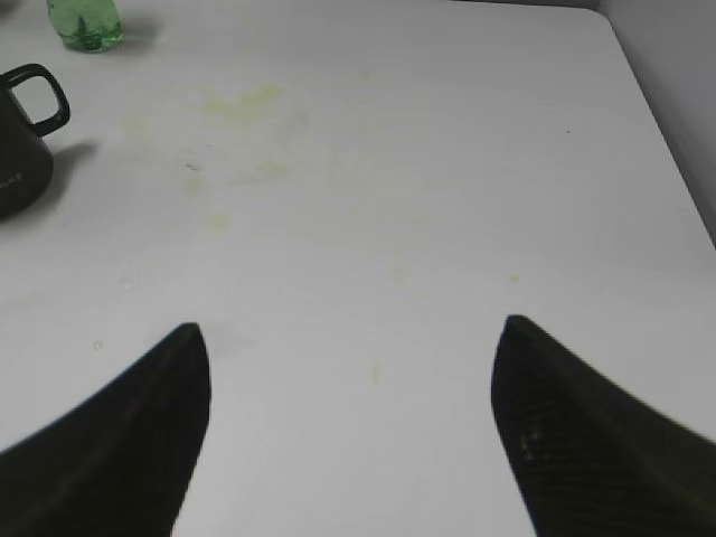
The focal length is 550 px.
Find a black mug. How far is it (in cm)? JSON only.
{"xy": [26, 157], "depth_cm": 39.0}
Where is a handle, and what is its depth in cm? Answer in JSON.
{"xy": [28, 72], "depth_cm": 38.7}
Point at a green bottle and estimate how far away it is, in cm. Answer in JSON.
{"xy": [87, 25], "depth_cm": 51.8}
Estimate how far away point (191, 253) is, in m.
0.387
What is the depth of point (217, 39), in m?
0.557
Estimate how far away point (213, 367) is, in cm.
33.5
